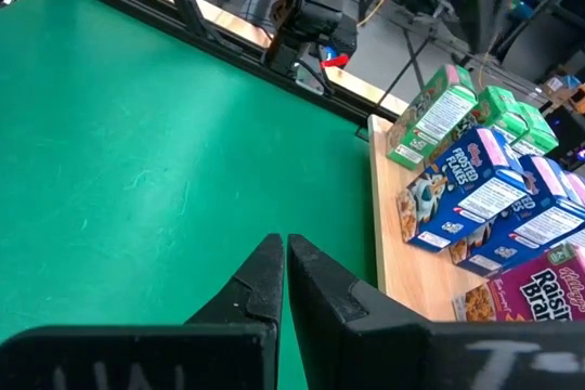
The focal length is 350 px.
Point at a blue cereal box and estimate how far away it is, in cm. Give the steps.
Position in the image: (470, 184)
Endpoints: (401, 230), (511, 152)
Span in pixels = √((511 - 401)² + (230 - 152)²) = 135 px
Actual span ≈ 12.8 cm
Distance from the camera = focal length × actual span / span in pixels = 350 × 12.8 / 135 = 33.2 cm
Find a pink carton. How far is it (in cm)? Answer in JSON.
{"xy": [553, 288], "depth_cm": 26.7}
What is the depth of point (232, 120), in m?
0.478
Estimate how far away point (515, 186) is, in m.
0.303
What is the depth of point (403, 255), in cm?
37.1
